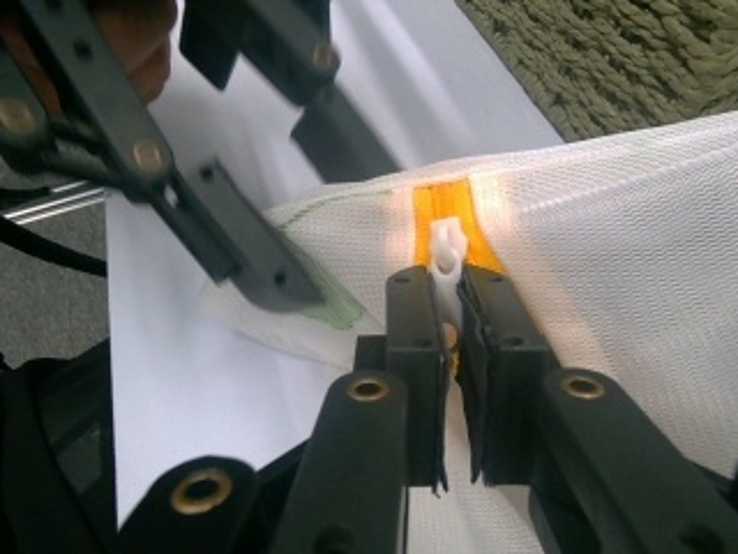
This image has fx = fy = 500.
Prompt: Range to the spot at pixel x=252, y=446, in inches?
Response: Roughly 5.6 inches.

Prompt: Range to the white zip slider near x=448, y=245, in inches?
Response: Roughly 3.8 inches.

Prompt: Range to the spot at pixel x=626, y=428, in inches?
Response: Roughly 2.2 inches.

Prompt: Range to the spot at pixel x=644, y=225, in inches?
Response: Roughly 3.4 inches.

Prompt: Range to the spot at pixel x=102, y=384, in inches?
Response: Roughly 10.2 inches.

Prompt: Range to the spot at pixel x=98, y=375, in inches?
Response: Roughly 10.5 inches.

